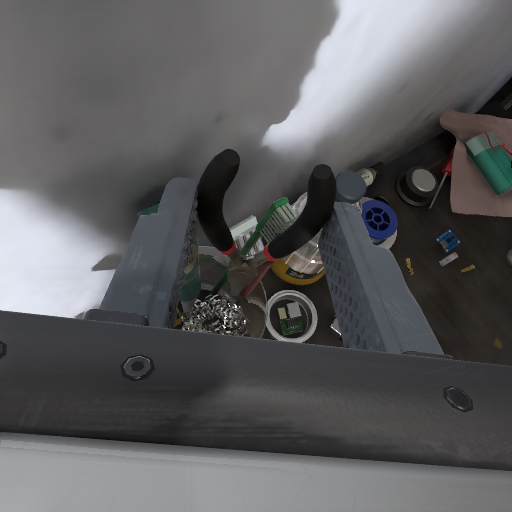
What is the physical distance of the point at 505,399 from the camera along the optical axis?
2.60 inches

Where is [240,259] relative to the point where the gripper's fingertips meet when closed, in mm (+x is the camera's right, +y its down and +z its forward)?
(-9, 18, 36)

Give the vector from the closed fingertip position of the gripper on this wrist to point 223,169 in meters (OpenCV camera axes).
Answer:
(-0.012, -0.011, -0.028)

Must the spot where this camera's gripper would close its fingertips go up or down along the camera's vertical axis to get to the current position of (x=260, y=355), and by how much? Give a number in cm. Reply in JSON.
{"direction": "down", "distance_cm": 3.2}

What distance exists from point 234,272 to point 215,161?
0.081m

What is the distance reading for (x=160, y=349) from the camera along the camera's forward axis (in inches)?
2.44

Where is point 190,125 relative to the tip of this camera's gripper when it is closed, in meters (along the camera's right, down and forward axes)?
(-0.030, -0.039, 0.018)

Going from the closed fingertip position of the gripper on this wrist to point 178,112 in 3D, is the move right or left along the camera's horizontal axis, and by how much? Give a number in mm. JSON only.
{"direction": "left", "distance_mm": 32}

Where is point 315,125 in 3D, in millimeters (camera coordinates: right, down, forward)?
(38, -83, 254)

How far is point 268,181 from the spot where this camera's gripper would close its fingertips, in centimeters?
14.1

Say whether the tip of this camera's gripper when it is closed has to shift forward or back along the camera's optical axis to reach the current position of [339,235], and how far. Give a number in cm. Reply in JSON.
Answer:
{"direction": "back", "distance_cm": 1.8}

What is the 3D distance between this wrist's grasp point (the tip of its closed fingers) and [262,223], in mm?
60

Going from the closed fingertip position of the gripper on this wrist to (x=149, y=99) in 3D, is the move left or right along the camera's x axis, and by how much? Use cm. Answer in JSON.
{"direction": "left", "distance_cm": 3.9}

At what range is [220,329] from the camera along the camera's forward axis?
0.757ft

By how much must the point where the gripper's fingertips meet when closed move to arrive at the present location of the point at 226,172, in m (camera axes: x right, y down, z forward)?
(-0.011, -0.010, -0.027)

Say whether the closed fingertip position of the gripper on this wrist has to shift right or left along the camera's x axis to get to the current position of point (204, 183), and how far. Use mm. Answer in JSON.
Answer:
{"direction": "left", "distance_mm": 19}

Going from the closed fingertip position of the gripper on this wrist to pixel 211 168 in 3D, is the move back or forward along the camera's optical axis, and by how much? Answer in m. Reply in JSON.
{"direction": "back", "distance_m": 0.026}

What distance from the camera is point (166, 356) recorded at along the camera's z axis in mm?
61
